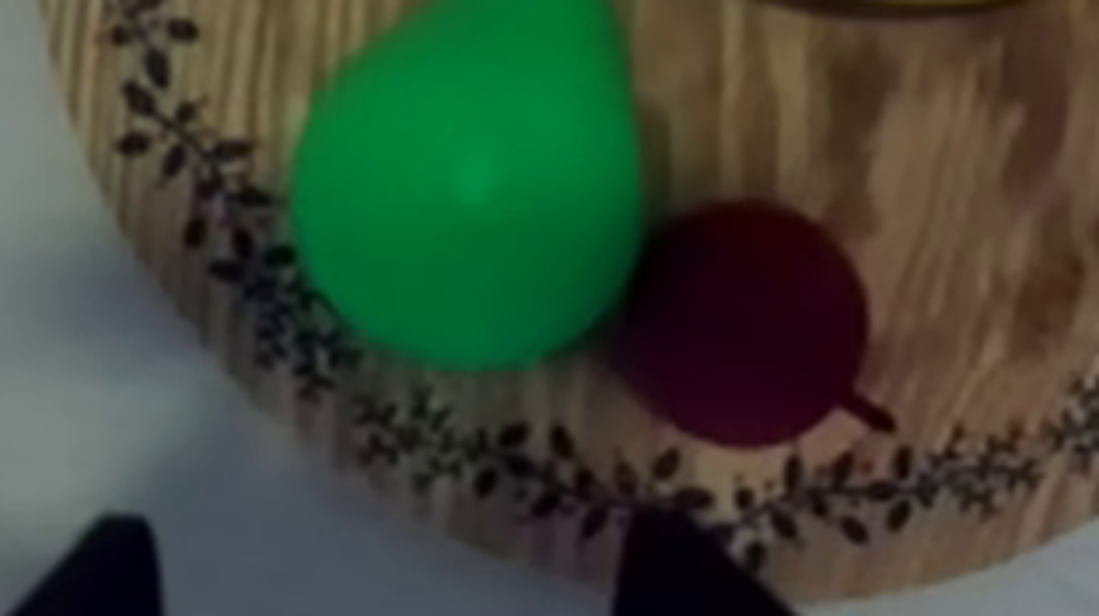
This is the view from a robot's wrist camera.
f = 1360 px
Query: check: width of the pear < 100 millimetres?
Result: yes
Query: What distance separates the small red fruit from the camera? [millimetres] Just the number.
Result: 260
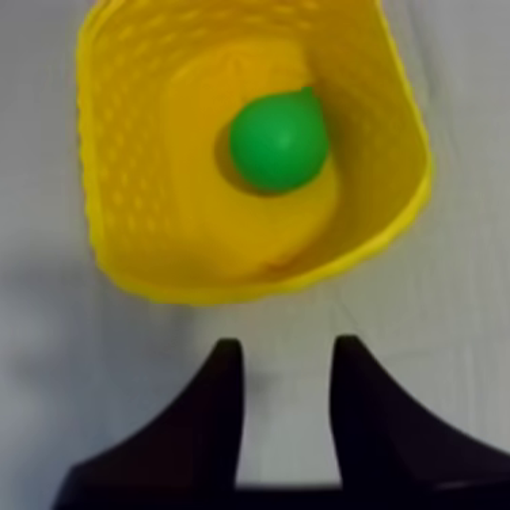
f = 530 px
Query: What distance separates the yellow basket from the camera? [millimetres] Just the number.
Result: 302
